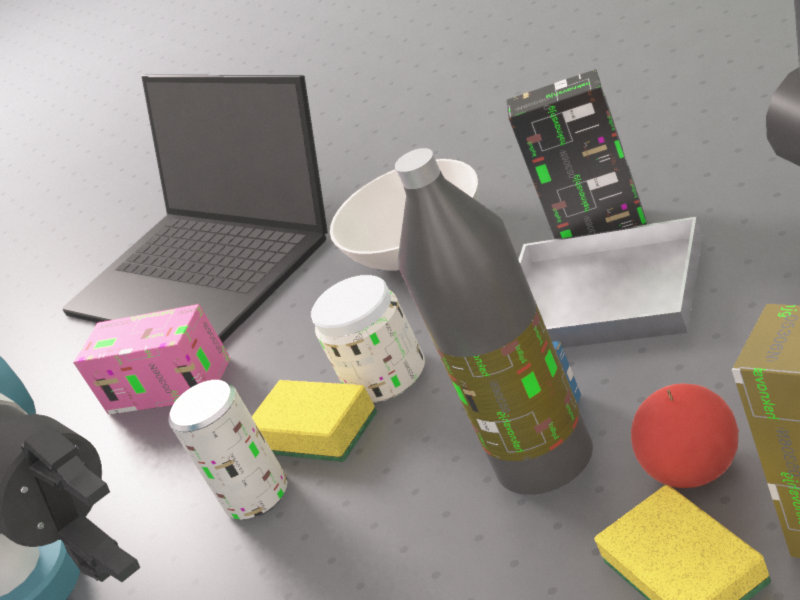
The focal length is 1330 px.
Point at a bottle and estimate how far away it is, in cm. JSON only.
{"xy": [489, 332], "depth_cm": 101.5}
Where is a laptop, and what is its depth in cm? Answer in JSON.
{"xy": [219, 201], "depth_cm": 170.4}
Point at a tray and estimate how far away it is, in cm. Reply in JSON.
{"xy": [615, 282], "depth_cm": 129.9}
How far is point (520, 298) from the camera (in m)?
1.02
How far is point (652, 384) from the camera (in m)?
1.16
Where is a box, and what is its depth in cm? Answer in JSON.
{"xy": [576, 157], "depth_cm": 130.9}
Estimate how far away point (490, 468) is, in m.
1.16
